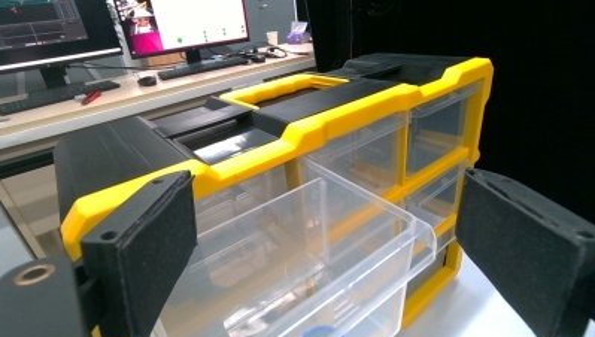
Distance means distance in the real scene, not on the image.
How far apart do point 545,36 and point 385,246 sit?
0.99 metres

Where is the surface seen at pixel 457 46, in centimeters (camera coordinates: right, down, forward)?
(51.9, -39.6, 105.4)

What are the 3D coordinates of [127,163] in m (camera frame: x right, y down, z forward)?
(-0.098, -0.003, 0.185)

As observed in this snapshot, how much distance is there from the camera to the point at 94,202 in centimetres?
14.8

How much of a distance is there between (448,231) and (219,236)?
0.35 m

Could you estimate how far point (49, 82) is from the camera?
1.42 meters

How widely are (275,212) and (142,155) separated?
0.289ft

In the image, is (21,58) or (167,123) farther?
(21,58)

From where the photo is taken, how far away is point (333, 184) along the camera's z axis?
0.19 meters

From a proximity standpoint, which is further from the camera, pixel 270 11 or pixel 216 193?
pixel 270 11

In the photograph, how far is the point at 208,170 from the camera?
0.17m

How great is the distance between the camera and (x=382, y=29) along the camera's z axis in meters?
1.31

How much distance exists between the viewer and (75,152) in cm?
20.8

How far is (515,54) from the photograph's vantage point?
90.5cm

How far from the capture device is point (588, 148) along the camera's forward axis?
829 millimetres

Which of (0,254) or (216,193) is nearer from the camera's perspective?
(216,193)

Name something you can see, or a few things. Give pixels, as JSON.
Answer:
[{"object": "pulled-out clear drawer", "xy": [312, 263]}]

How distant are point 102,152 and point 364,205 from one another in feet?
0.54
